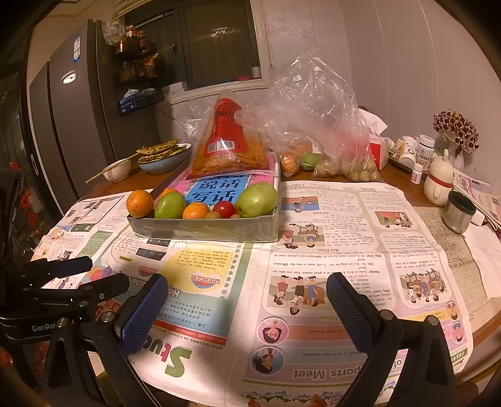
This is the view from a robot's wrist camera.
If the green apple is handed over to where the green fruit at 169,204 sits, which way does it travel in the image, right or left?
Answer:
Left.
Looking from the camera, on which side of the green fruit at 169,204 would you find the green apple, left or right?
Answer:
Right.
